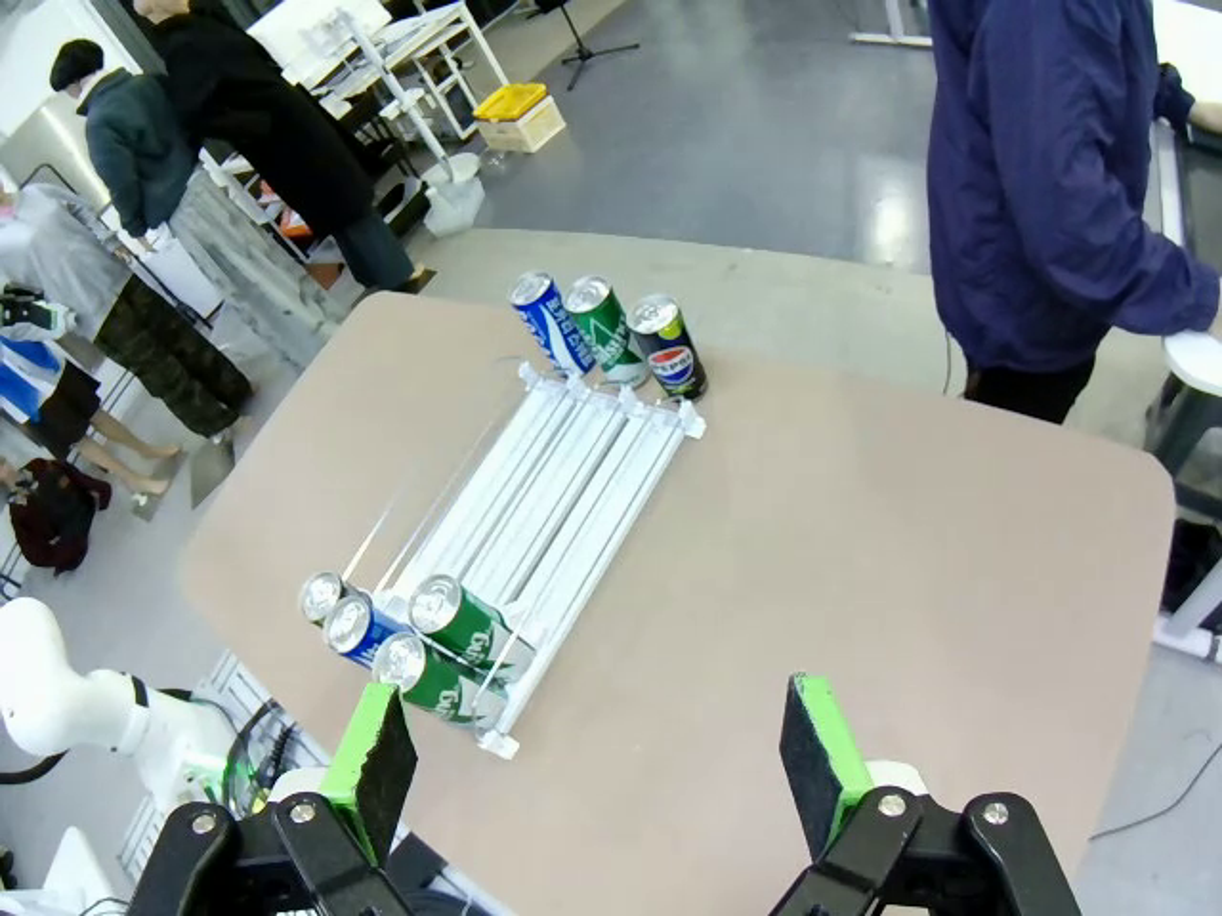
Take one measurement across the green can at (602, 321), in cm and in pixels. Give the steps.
True span ≈ 13.3 cm
Opposite edges: (578, 279), (639, 384)
Apparent span = √((639 − 578)² + (384 − 279)²) = 121 px
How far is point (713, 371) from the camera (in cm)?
73.1
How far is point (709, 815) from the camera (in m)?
0.495
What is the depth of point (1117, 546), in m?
0.473
